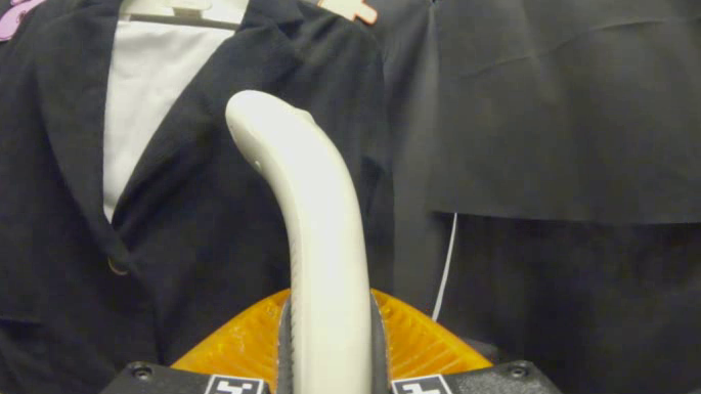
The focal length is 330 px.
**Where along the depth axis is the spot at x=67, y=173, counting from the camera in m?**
0.161 m

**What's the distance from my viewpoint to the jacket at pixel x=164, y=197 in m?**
0.217 m

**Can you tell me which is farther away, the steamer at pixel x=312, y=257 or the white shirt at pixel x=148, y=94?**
The white shirt

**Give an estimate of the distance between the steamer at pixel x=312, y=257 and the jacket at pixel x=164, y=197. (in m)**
0.163 m

